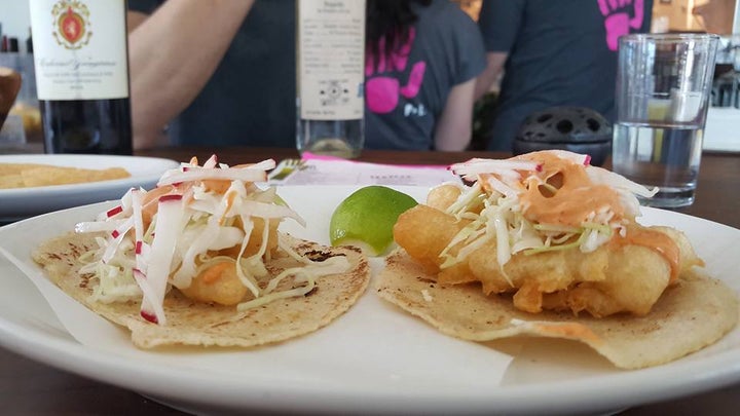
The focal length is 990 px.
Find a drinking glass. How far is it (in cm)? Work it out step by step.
Position in the image: (663, 112)
Endpoints: (657, 204), (667, 34)
Size in pixels = √((667 − 657)² + (204 − 34)²) = 170 px
Real size ≈ 11.0 cm
Depth = focal length × real size / size in pixels = 990 × 11.0 / 170 = 64.1 cm
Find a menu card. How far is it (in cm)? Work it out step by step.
Position in the image: (357, 173)
Endpoints: (272, 171), (459, 179)
Size in pixels = √((459 − 272)² + (179 − 171)²) = 187 px
Real size ≈ 12.9 cm
Depth = focal length × real size / size in pixels = 990 × 12.9 / 187 = 68.3 cm
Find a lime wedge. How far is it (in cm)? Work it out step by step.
Position in the image: (368, 219)
Endpoints: (331, 242), (408, 195)
Size in pixels = √((408 − 331)² + (242 − 195)²) = 90 px
Real size ≈ 4.6 cm
Depth = focal length × real size / size in pixels = 990 × 4.6 / 90 = 50.6 cm
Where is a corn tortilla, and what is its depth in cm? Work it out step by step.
Position in the image: (606, 335)
Endpoints: (378, 292), (730, 329)
Size in pixels = √((730 − 378)² + (329 − 292)²) = 354 px
Real size ≈ 14.4 cm
Depth = focal length × real size / size in pixels = 990 × 14.4 / 354 = 40.3 cm
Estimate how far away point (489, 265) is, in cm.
42.6
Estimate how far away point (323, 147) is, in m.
0.854
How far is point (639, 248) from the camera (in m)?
0.411
